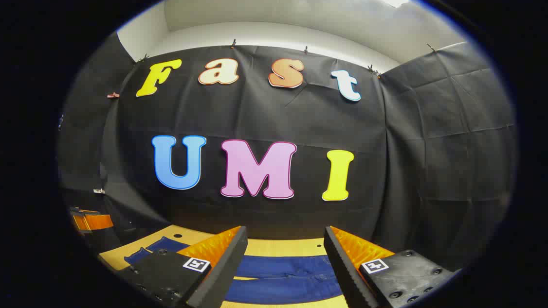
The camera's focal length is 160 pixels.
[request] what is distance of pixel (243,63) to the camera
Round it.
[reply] 0.74 meters.
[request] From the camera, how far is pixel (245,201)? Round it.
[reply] 0.70 meters.
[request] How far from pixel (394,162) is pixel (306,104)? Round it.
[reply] 0.63 meters.
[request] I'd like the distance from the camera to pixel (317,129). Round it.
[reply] 0.73 meters.
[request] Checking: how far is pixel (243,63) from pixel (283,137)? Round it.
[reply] 0.55 meters.
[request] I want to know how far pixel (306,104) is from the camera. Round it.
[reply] 0.74 meters.
